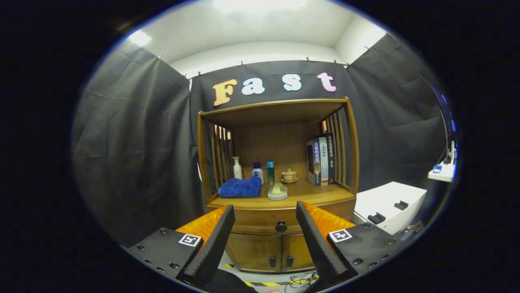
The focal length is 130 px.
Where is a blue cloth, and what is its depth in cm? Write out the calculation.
Pixel: (239, 187)
Opposite edges: (220, 186), (260, 186)
Size in the image = 260 − 220 = 40 px
Physical size ≈ 17.4 cm
Distance from the camera = focal length × physical size ÷ size in the image = 130 × 17.4 ÷ 40 = 56.5 cm
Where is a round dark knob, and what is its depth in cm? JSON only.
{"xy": [280, 228], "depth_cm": 38.6}
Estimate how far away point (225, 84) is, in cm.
141.4
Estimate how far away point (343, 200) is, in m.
0.389
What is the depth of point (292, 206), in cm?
42.3
